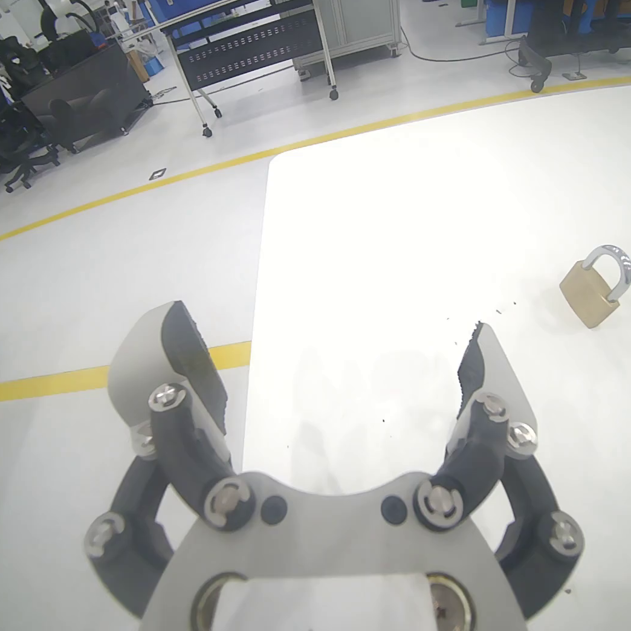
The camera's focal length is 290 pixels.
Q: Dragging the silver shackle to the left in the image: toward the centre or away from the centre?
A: Toward the centre.
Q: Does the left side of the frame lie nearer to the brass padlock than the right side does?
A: No.
